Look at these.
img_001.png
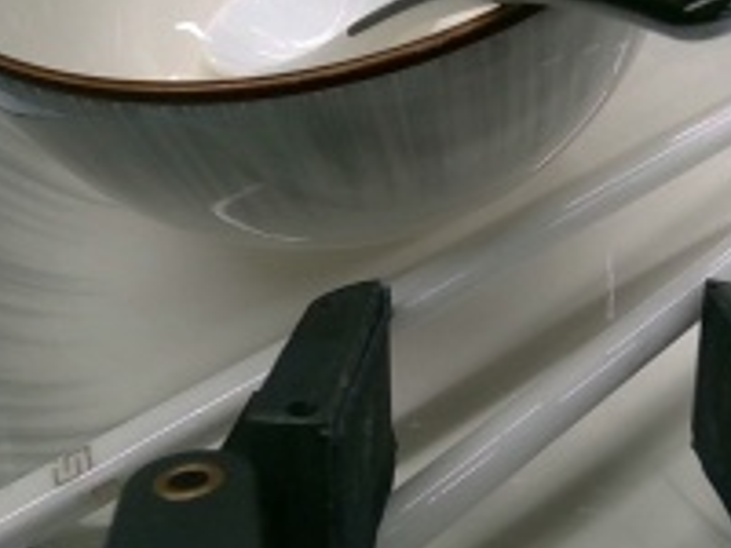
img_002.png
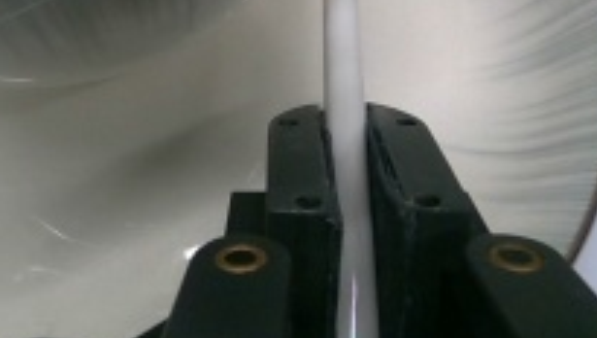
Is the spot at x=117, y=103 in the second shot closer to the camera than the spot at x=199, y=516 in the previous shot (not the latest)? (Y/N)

N

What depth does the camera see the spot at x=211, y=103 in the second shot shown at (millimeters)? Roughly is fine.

135

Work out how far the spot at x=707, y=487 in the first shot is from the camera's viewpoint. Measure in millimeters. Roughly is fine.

113

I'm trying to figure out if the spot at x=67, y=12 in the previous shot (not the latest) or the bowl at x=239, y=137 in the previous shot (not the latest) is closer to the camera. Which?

bowl at x=239, y=137 in the previous shot (not the latest)

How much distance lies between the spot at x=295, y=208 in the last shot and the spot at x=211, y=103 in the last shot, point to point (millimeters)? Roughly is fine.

65

